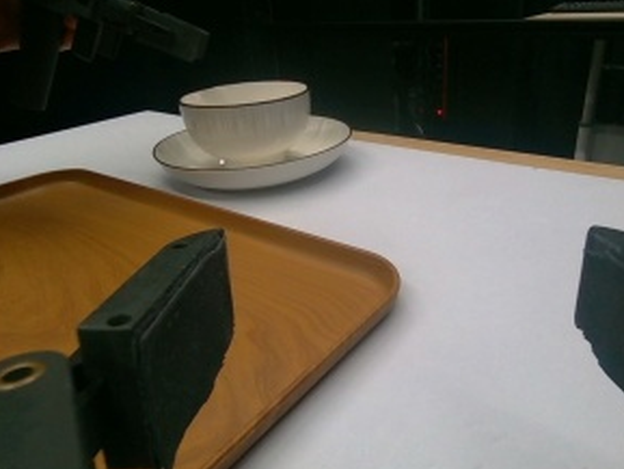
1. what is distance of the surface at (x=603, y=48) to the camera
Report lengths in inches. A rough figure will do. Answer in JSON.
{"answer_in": 54}
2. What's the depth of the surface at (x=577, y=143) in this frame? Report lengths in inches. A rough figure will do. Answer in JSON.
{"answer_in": 60}
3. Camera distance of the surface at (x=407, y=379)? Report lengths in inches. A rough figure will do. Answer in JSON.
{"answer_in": 8}
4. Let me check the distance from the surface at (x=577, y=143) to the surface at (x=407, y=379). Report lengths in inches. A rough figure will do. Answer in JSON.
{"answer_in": 64}
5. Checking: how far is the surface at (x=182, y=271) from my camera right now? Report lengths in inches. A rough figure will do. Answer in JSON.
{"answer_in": 3}
